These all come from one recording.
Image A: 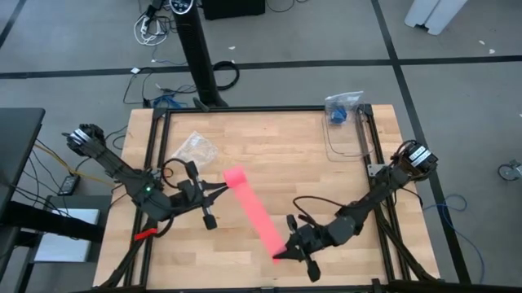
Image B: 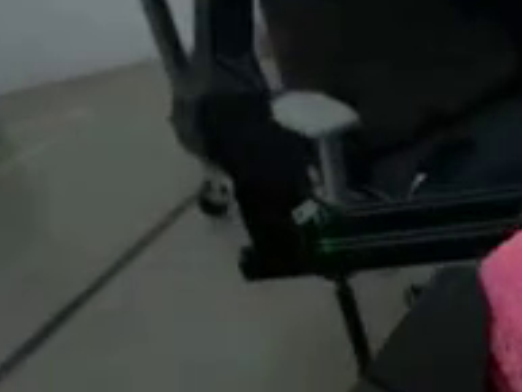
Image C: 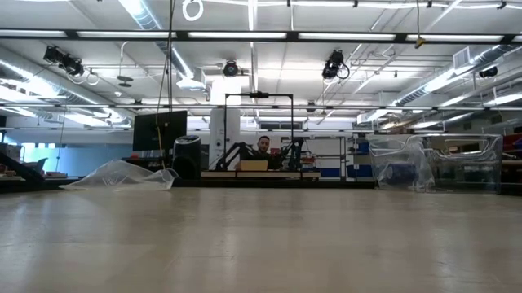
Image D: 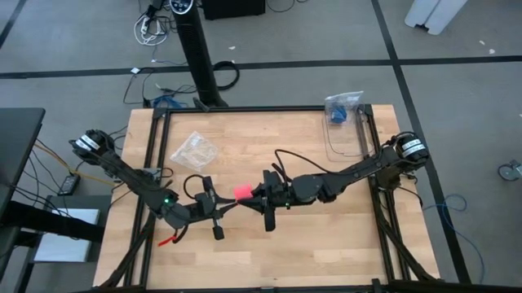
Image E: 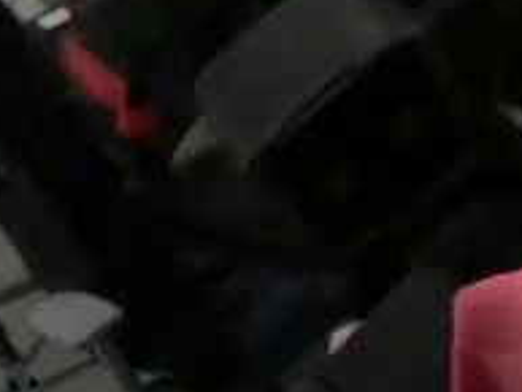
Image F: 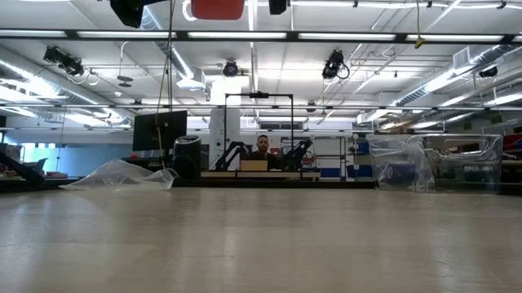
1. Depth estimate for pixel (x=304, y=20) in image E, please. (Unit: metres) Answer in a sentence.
Pixel (x=304, y=20) in image E appears at a camera distance of 0.18 m.
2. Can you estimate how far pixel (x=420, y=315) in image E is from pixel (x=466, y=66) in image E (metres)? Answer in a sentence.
Pixel (x=466, y=66) in image E and pixel (x=420, y=315) in image E are 0.10 m apart.
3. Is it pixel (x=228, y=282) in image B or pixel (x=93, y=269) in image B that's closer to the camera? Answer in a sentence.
Looking at pixel (x=228, y=282) in image B and pixel (x=93, y=269) in image B, what sits nearer the lens is pixel (x=228, y=282) in image B.
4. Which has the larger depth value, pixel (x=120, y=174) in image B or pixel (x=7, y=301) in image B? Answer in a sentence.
From the camera's viewpoint, the farther of pixel (x=120, y=174) in image B and pixel (x=7, y=301) in image B is pixel (x=120, y=174) in image B.
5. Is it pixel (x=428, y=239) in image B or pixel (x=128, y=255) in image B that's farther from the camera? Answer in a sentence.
Comparing how far pixel (x=428, y=239) in image B and pixel (x=128, y=255) in image B are from the camera, the farther is pixel (x=128, y=255) in image B.
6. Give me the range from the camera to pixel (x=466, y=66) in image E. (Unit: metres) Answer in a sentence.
The camera sees pixel (x=466, y=66) in image E at a depth of 0.18 m.
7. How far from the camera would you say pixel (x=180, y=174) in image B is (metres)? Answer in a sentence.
Pixel (x=180, y=174) in image B sits 3.67 m from the camera.
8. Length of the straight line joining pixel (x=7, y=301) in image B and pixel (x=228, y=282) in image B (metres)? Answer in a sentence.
The distance from pixel (x=7, y=301) in image B to pixel (x=228, y=282) in image B is 0.88 m.
